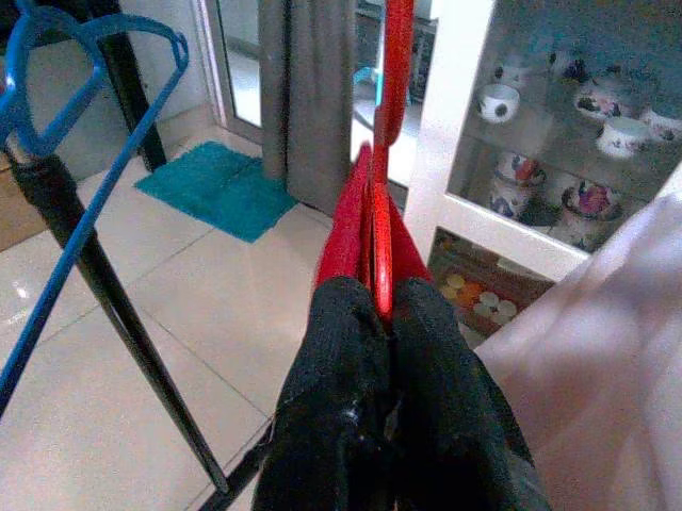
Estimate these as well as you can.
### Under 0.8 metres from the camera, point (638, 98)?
yes

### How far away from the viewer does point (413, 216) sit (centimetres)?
71.7

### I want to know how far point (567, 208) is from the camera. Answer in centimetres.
59.8

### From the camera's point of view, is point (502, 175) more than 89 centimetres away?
no

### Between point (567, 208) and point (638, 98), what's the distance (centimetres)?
15.7

